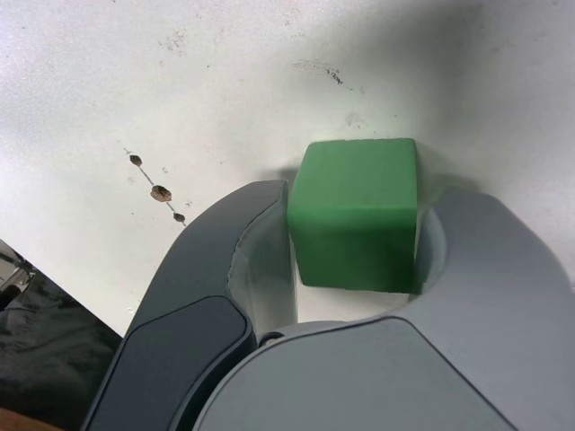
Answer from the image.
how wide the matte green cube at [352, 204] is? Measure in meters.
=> roughly 0.037 meters
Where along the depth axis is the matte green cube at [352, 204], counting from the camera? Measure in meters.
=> roughly 0.103 meters
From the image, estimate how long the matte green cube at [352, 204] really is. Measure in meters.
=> roughly 0.053 meters
